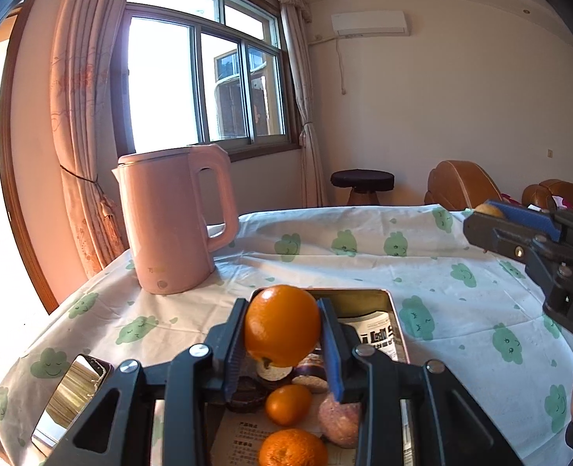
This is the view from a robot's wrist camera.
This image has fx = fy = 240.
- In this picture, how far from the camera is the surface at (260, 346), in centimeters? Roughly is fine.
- 9 centimeters
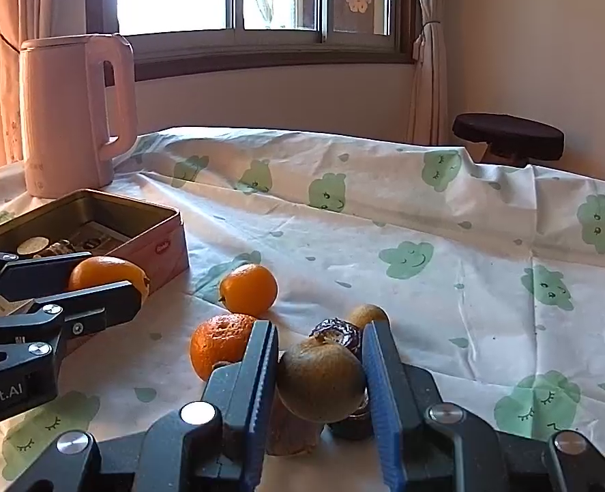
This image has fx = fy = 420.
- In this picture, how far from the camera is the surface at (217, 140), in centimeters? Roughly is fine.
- 52 centimeters
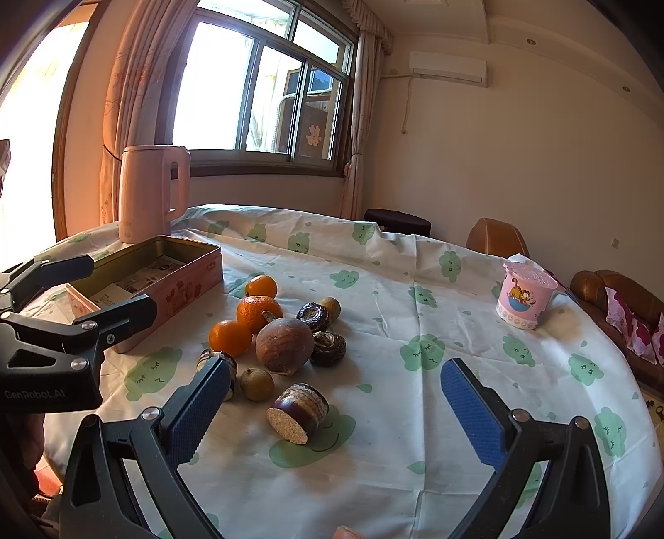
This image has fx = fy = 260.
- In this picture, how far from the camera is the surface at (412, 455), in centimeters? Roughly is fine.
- 14 centimeters
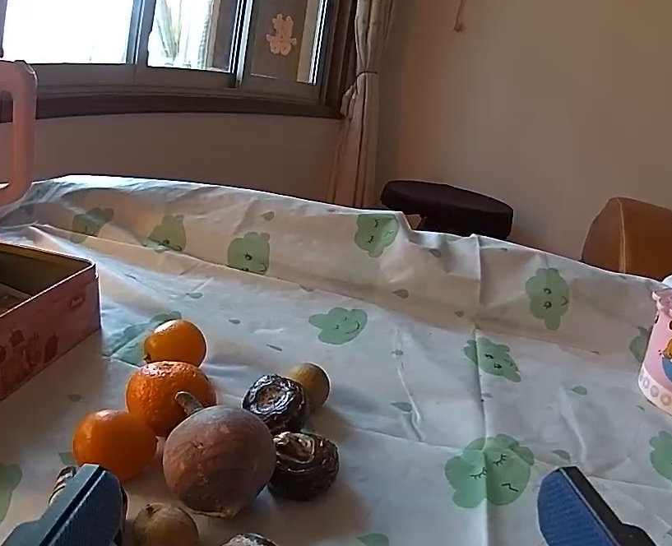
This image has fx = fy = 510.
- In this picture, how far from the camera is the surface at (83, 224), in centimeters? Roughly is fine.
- 50 centimeters
